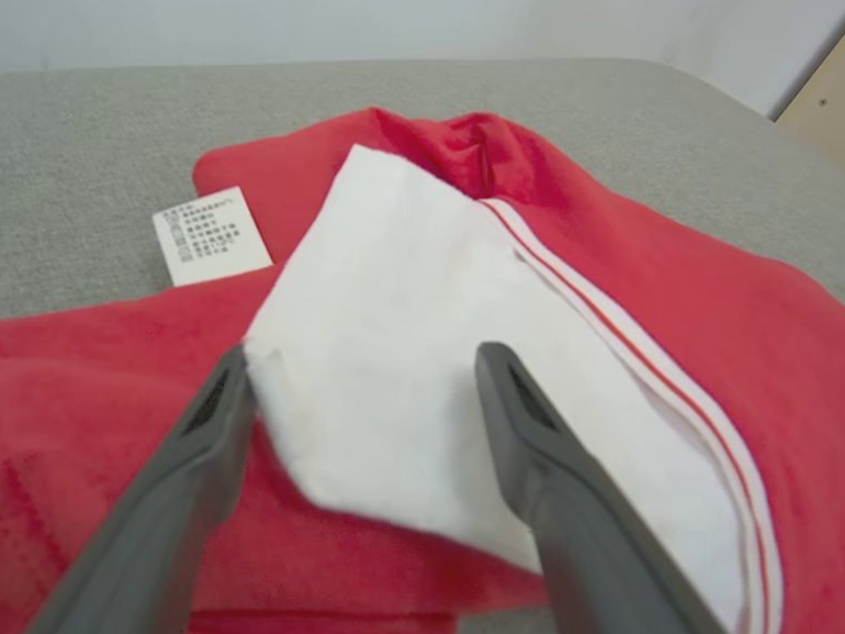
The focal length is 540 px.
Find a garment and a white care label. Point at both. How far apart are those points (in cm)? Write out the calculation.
Garment: pixel (719, 352), depth ≈ 15.9 cm
White care label: pixel (206, 231), depth ≈ 14.9 cm
Difference across the image ≈ 15.4 cm
Depth difference = 15.9 - 14.9 = 1.0 cm
Straight-line distance = sqrt(difference across the image^2 + depth difference^2) = sqrt(15.4^2 + 1.0^2) = 15.4 cm
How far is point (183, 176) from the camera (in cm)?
20.1
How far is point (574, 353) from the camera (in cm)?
14.0
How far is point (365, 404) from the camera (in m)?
0.110
